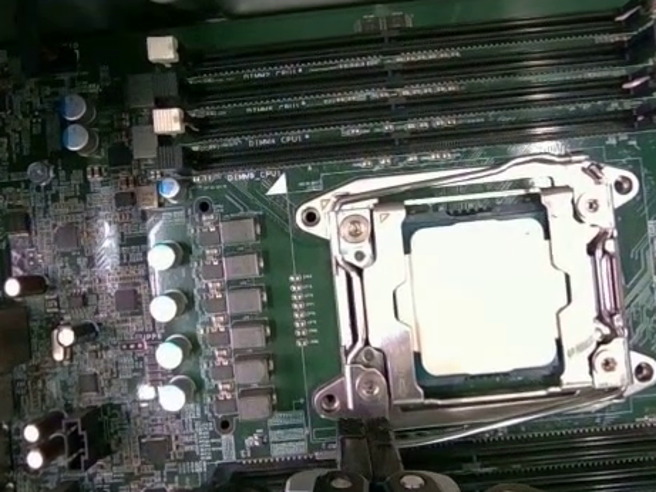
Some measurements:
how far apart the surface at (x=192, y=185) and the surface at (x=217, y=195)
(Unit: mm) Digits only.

8

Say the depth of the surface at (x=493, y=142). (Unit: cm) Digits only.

16.7

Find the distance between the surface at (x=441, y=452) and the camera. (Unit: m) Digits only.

0.168

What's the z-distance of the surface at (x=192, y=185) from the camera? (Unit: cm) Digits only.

17.0

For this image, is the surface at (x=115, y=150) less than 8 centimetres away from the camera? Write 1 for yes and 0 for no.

0

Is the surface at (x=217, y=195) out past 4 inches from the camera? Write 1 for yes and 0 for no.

1

